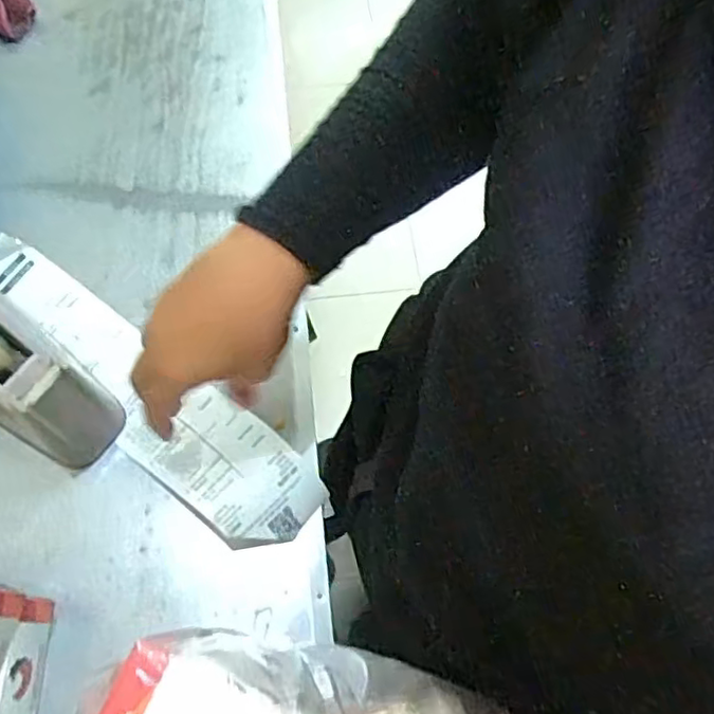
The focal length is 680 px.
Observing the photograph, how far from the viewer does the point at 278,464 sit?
18.78 inches

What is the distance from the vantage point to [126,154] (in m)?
0.593

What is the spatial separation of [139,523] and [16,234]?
0.266m

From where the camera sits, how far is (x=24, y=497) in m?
0.473

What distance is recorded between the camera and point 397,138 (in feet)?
1.231

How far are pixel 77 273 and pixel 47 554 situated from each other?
0.735 ft

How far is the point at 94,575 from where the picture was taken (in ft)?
1.499

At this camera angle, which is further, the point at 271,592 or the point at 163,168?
the point at 163,168

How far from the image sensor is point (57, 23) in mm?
641

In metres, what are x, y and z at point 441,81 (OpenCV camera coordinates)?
(0.043, -0.141, 0.359)

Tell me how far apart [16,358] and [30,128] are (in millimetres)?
258

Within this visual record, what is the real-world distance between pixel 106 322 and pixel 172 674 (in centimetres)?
34.1

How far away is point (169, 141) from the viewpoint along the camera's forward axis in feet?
1.976

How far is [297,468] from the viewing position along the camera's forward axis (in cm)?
48.1

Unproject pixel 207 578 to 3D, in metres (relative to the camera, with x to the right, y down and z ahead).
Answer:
(-0.106, 0.157, 0.469)

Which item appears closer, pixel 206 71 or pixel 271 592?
pixel 271 592

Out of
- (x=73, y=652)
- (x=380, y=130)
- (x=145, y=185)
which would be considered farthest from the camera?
(x=145, y=185)

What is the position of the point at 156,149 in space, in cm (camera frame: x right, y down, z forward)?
(-18.0, -18.4, 59.7)

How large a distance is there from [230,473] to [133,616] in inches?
4.59

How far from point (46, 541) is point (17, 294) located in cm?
20.4

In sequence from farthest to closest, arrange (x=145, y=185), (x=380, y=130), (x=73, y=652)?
1. (x=145, y=185)
2. (x=73, y=652)
3. (x=380, y=130)

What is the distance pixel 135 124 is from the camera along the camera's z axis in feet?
1.995

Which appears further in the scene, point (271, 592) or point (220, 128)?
point (220, 128)
